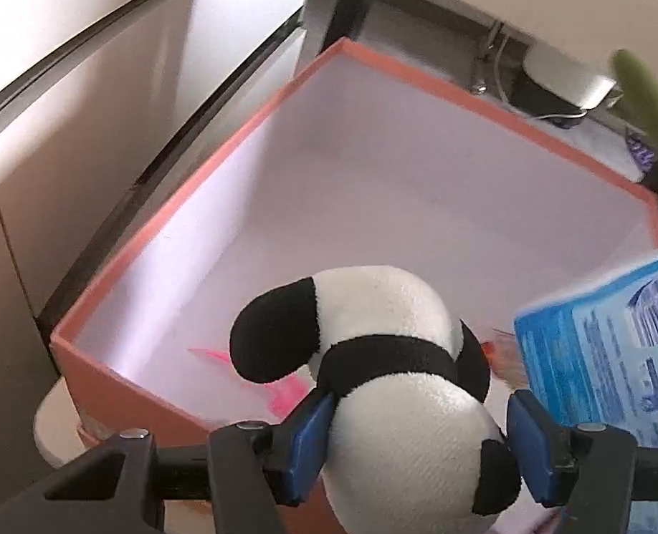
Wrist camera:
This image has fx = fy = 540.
> What distance separates the point at x=297, y=482 from the camera? (Unit: millimetres)
100 mm
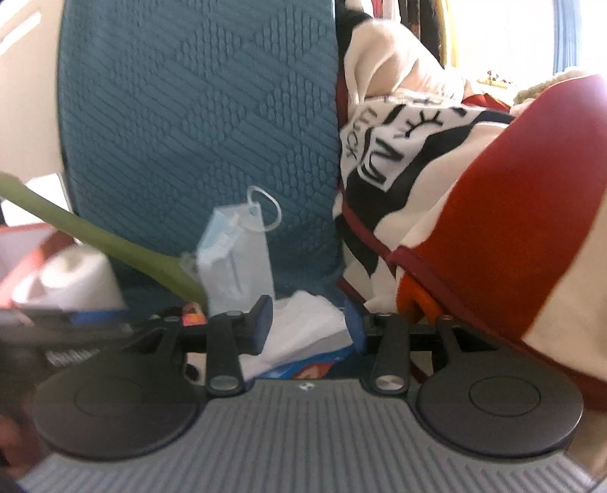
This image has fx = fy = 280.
> What distance separates the point at x=87, y=190 from the camera? (Unit: millimetres)
281 mm
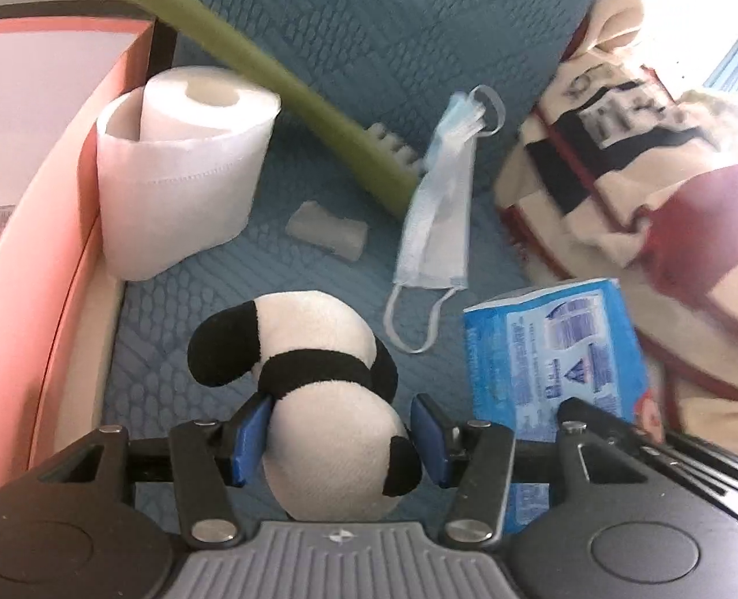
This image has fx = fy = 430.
> What distance separates the point at x=70, y=429 from the camera? (Unit: millimetres)
195 mm
